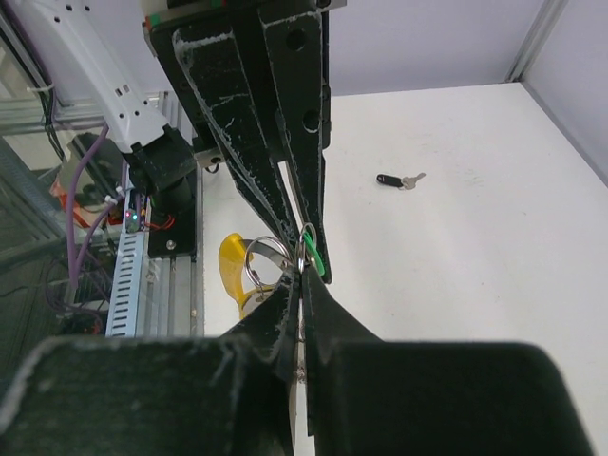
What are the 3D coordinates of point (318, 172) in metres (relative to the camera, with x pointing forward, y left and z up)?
(0.163, -0.006, 0.026)

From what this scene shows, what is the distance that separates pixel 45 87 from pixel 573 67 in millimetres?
1024

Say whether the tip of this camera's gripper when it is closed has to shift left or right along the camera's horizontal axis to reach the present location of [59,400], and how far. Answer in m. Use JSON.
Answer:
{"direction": "left", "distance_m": 0.019}

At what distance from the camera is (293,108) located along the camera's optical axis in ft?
0.485

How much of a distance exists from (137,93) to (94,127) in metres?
0.370

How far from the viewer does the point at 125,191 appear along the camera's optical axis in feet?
2.040

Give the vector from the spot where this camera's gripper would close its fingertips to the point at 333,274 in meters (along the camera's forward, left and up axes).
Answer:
(0.388, -0.043, -0.045)

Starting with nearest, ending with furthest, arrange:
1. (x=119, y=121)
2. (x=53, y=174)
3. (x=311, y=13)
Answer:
1. (x=311, y=13)
2. (x=119, y=121)
3. (x=53, y=174)

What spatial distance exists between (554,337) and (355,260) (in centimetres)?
28.3

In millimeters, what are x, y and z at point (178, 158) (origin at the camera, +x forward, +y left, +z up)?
(497, 172, 98)

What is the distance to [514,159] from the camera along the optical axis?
2.245 ft

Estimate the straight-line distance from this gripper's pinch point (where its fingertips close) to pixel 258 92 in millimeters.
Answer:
74

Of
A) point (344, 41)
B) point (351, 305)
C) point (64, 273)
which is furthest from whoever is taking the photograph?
point (64, 273)

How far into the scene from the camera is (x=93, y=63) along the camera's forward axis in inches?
16.29

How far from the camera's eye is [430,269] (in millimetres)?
545

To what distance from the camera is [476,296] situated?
0.522 meters

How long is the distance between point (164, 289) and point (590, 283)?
2.028ft

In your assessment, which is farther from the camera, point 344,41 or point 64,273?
point 64,273

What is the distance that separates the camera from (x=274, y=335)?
0.080 metres

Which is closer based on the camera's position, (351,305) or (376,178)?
(351,305)

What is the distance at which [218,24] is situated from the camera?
12.8 cm

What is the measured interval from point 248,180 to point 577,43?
33.37 inches

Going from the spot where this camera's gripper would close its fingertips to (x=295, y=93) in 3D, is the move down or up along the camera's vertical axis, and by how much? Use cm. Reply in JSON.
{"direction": "up", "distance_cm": 7.1}

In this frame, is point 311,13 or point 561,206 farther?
point 561,206

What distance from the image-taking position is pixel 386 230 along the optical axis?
58.4 centimetres

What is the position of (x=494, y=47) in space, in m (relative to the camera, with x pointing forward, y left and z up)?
(0.813, -0.420, 0.408)

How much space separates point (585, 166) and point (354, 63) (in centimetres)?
49.2
